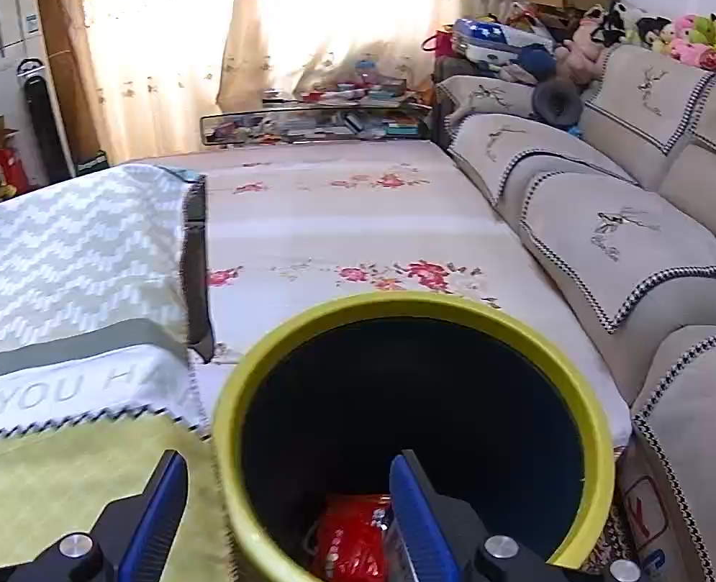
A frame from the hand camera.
Input: Roughly how far is the spot at pixel <120, 38> from the spot at pixel <381, 306> in the actual scene? [millimeters]
Output: 2794 mm
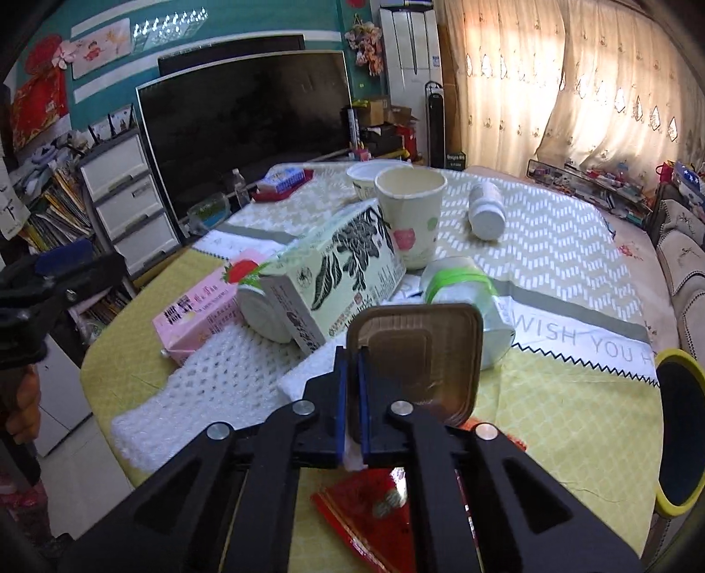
Input: Roughly how far is the spot at pixel <243, 138> from the spot at pixel <301, 74> in the actual scene? [millimeters]
Output: 610 mm
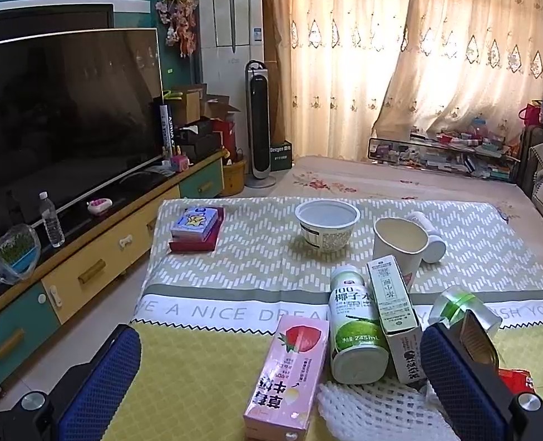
Input: Roughly how far is the spot at pixel <95, 205> from the spot at pixel <245, 434> in the actual scene? [millimeters]
Output: 1465 mm
